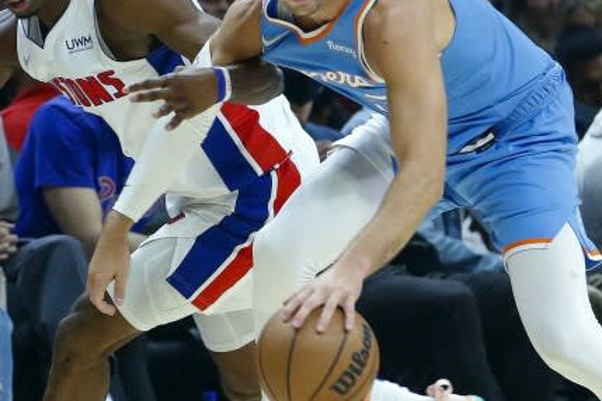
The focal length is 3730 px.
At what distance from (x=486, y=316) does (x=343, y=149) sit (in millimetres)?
4917

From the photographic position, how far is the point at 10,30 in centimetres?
1010

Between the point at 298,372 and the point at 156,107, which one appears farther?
the point at 156,107

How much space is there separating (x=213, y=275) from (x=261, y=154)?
0.49 meters

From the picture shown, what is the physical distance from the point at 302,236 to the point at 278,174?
1.62 meters

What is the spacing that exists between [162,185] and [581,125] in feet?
22.5

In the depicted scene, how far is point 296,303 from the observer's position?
747cm

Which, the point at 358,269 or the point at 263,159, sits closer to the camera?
the point at 358,269

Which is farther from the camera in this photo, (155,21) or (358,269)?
(155,21)

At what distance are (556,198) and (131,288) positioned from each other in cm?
134

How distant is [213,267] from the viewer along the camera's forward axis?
31.9 feet

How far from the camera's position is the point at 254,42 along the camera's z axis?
8.99 metres

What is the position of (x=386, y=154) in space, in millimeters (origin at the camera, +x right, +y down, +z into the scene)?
(204, -109, 8890)

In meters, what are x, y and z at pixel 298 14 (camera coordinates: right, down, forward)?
(-0.01, -0.42, 8.50)

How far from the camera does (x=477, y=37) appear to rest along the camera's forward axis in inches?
343

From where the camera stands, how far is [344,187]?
28.5 feet

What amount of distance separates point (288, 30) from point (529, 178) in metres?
0.68

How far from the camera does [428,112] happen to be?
789cm

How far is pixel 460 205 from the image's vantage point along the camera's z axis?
9503mm

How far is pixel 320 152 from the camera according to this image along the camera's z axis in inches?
535

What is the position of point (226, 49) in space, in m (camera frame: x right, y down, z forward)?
(-0.18, -0.37, 9.03)
